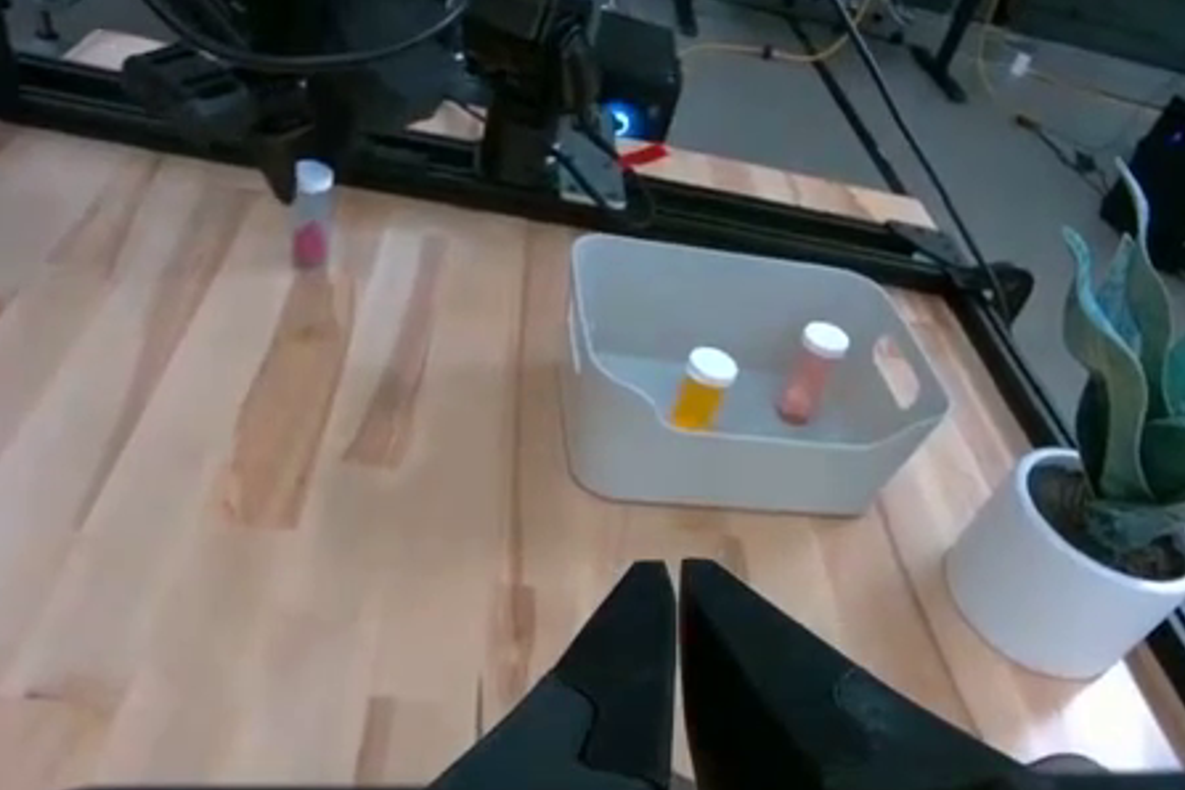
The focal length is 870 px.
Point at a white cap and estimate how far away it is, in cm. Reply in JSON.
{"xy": [709, 361], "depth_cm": 45.3}
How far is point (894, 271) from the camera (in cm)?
69.6
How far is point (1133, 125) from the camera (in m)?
4.185
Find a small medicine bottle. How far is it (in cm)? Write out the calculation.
Location: (314, 176)
Edges: (312, 160), (312, 266)
Apparent size = 266 − 160 = 106 px
Actual size ≈ 6.5 cm
Depth = focal length × actual size ÷ apparent size = 870 × 6.5 ÷ 106 = 53.3 cm
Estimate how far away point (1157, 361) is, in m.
0.338
